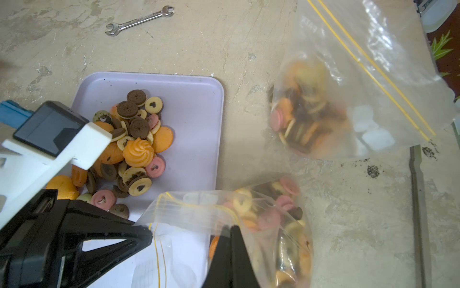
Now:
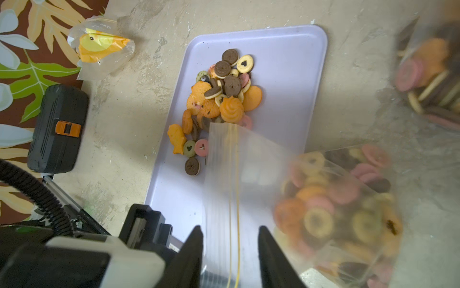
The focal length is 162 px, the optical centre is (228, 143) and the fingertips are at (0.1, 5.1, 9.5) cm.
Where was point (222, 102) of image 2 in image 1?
[126, 145]
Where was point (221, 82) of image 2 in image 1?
[126, 123]
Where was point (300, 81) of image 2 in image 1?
[206, 123]
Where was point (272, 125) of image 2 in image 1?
[185, 164]
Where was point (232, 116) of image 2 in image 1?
[139, 159]
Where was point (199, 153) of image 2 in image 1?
[98, 207]
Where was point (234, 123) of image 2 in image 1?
[142, 166]
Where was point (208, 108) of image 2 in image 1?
[108, 153]
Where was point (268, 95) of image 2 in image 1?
[179, 135]
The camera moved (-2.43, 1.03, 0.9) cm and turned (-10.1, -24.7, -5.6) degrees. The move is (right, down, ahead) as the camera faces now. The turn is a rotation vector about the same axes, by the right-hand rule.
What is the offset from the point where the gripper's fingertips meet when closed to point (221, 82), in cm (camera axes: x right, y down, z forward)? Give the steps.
In image 1: (126, 123)
Lens distortion: small
Without the rotation = (126, 123) rotated by (10.1, 24.7, 5.6) degrees = (208, 92)
Shift in x = 208 - 221 = -13 px
Pixels from centre = 208 - 228 = -20 px
Depth = (focal length * move right - pixels from centre * move ahead) / shift = (162 * (-2.43) - (-20) * 0.9) / (-13) = (-393.66 - (-18)) / (-13) = -375.66 / (-13) = 28.9 cm
Right of the camera ≈ -1.3 cm
Down from the camera ≈ -10.1 cm
Offset = (right, down, depth) - fingertips = (-1.3, -10.1, 28.9) - (0.1, 5.1, 9.5) = (-1.4, -15.2, 19.4) cm
Between the fingers? no
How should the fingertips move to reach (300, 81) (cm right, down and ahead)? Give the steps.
In image 1: (206, 123)
Lens distortion: small
Without the rotation = (206, 123) rotated by (10.1, 24.7, 5.6) degrees = (282, 93)
Shift in x = 282 - 300 = -18 px
Pixels from centre = 282 - 228 = 54 px
Depth = (focal length * move right - pixels from centre * move ahead) / shift = (162 * (-2.43) - 54 * 0.9) / (-18) = (-393.66 - 48.6) / (-18) = -442.26 / (-18) = 24.6 cm
Right of the camera ≈ 10.9 cm
Down from the camera ≈ -8.8 cm
Offset = (right, down, depth) - fingertips = (10.9, -8.8, 24.6) - (0.1, 5.1, 9.5) = (10.8, -13.9, 15.1) cm
Between the fingers? no
